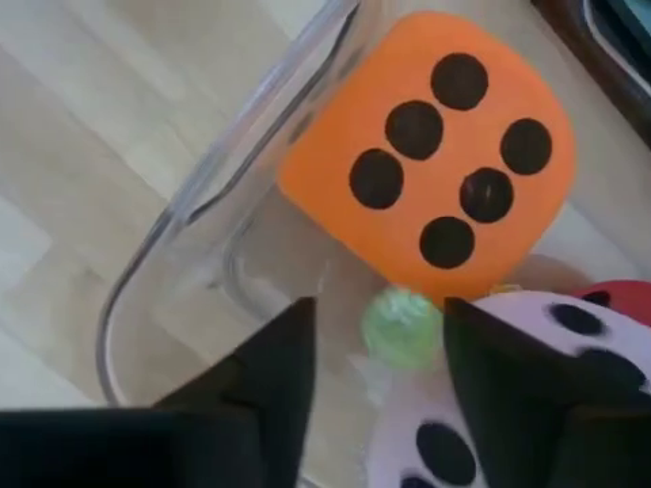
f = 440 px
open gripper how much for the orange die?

approximately 7.7 cm

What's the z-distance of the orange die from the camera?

approximately 13.3 cm

